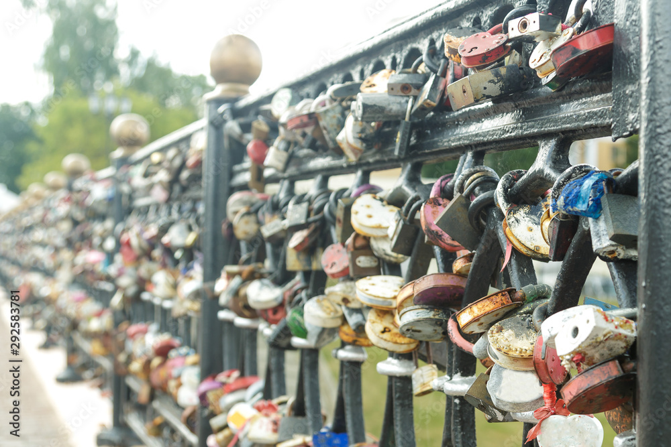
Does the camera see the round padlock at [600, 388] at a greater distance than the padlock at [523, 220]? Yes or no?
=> no
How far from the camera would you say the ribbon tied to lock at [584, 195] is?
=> Close to 85.8 cm.
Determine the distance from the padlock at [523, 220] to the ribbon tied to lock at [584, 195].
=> 11.9 cm
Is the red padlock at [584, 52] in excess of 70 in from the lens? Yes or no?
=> no
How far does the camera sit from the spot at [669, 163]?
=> The spot at [669, 163] sits about 81.8 cm away.
